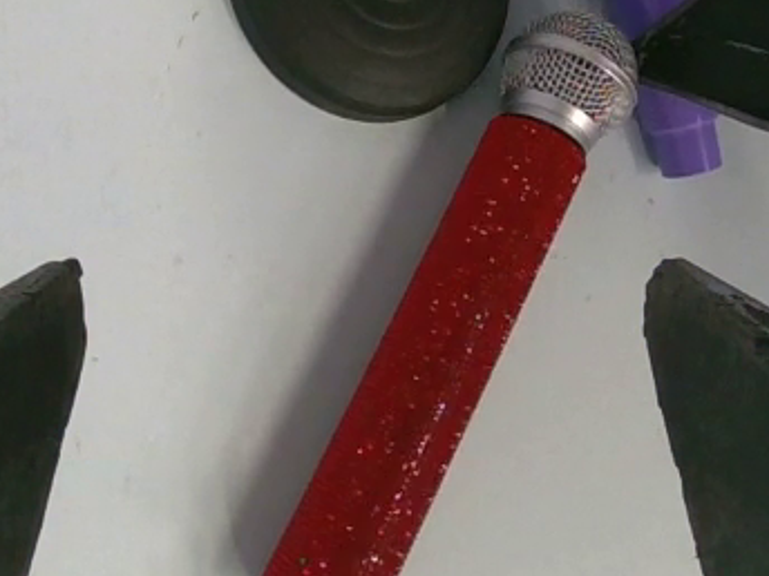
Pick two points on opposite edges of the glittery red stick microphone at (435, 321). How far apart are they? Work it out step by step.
Real span ≈ 3.7 cm
Endpoints: (399, 303), (499, 353)
Span in the image = √((499 - 399)² + (353 - 303)²) = 112 px
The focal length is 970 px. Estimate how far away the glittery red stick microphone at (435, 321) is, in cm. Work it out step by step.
Distance from the camera = focal length · real span / span in the image = 970 · 3.7 / 112 = 32.0 cm
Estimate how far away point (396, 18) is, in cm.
34.0
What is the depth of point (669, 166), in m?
0.390
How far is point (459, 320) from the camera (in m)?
0.320
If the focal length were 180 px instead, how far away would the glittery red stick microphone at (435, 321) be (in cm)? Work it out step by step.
Distance from the camera = focal length · real span / span in the image = 180 · 3.7 / 112 = 5.9 cm
